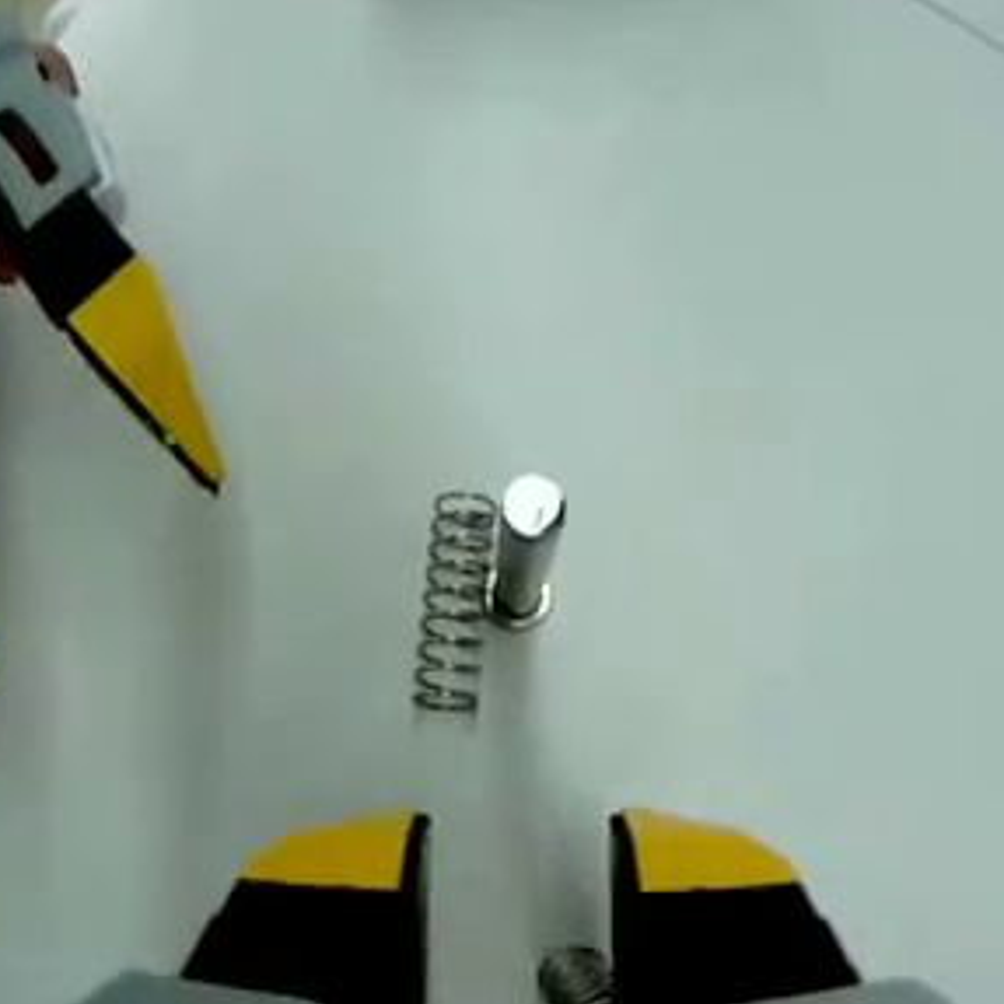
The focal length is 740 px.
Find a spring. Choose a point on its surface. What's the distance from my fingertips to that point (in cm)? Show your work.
Where the fingertips would meet: pixel (545, 806), depth ≈ 12.5 cm
Spring: pixel (446, 687), depth ≈ 17.0 cm
Forward = object depth − fingertip depth = 17.0 − 12.5 = 4.5 cm
Right of the fingertips ≈ -2.3 cm
Down from the fingertips ≈ -1.0 cm
Total distance = √(forward² + right² + down²) = √(4.5² + (-2.3)² + (-1.0)²) = 5.2 cm
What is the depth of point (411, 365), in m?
0.209
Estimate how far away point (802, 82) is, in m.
0.294
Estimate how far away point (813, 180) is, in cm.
26.1
